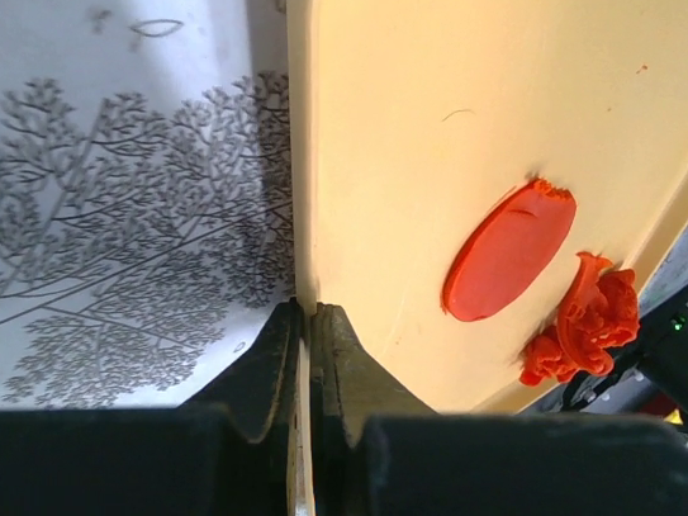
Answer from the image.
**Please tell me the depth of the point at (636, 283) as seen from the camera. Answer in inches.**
12.4 in

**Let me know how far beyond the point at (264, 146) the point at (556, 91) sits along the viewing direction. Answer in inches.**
1.7 in

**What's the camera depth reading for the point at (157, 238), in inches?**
4.4 in

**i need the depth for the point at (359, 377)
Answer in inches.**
3.6 in

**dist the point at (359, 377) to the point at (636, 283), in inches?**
10.9 in

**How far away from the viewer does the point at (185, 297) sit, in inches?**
5.0 in

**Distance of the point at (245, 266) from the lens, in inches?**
5.2 in

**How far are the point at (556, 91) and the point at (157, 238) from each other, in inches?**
4.6 in

